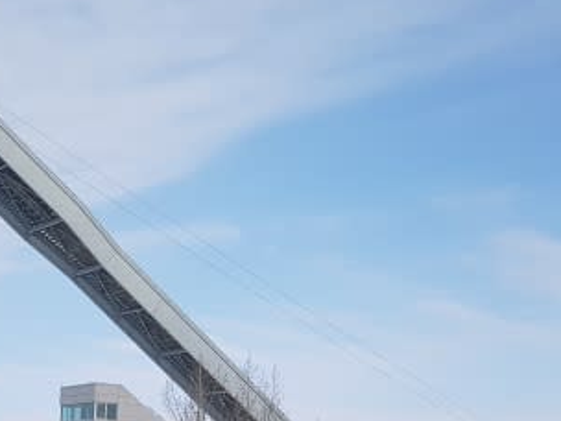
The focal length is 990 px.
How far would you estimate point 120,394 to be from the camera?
58.8 m

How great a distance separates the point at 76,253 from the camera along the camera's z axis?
177 feet

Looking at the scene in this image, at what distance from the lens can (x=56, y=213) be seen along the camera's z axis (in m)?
51.1

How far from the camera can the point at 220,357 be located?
54.4 meters

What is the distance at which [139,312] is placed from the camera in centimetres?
5491

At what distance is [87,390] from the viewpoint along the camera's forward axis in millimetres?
59293

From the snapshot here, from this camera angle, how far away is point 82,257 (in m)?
53.8
